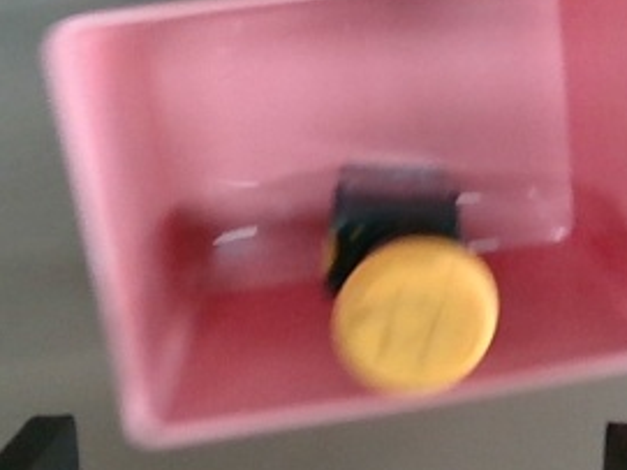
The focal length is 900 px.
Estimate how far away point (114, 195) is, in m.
0.220
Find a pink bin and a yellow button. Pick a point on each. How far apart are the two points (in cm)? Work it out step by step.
Pink bin: pixel (214, 114), depth ≈ 27.7 cm
Yellow button: pixel (415, 313), depth ≈ 21.4 cm
Difference across the image ≈ 7.8 cm
Depth difference = 27.7 - 21.4 = 6.3 cm
Distance = √(difference across the image² + depth difference²) = √(7.8² + 6.3²) = 10.0 cm
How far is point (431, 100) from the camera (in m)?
0.285
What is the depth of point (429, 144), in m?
0.288
